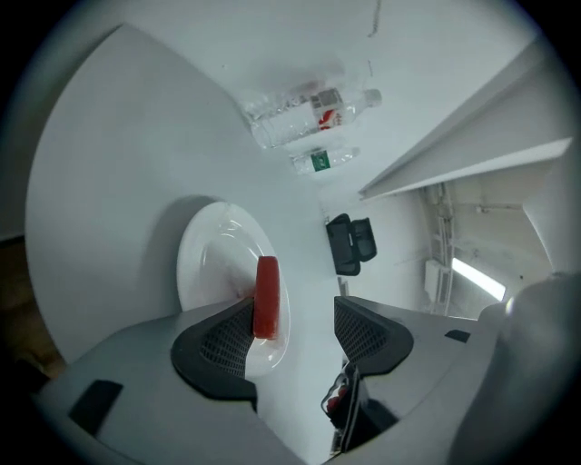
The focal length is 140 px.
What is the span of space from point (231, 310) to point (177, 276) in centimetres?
3.6

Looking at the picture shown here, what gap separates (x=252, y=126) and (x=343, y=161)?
0.34 meters

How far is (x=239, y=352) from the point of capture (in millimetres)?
66

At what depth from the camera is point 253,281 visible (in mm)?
137

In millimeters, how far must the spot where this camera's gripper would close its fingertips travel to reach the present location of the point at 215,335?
76

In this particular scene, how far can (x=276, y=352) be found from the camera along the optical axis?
0.12 m

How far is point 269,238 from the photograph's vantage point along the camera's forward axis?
20.3 centimetres

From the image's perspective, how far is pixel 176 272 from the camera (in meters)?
0.07

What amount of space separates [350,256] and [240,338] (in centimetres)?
102.1

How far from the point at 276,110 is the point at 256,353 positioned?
334 mm

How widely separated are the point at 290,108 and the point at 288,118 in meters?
0.02

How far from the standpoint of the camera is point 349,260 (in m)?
0.97

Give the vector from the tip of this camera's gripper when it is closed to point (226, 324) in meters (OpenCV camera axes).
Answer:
(-0.040, -0.009, -0.054)

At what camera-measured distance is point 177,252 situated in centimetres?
7.6

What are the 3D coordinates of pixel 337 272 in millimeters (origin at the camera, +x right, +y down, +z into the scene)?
(345, 310, 1006)

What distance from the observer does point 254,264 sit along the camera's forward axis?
14.4cm

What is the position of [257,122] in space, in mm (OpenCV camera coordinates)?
(-61, -193, 196)

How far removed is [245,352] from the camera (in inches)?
2.90

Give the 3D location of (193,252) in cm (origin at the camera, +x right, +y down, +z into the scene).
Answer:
(-6.2, 1.2, 7.5)

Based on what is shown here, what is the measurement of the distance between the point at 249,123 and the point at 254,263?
24.0 cm
